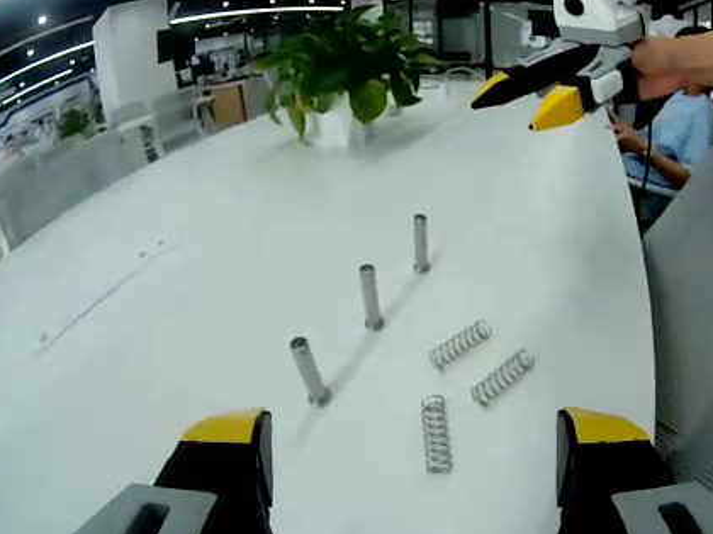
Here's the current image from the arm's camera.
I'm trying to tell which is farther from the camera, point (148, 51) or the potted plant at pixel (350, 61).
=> point (148, 51)
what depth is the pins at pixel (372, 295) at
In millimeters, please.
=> 278 millimeters
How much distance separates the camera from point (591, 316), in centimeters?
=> 26.5 centimeters
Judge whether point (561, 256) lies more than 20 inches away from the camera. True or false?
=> false
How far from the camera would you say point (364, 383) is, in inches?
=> 9.9 inches
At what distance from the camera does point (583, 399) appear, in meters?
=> 0.204 meters
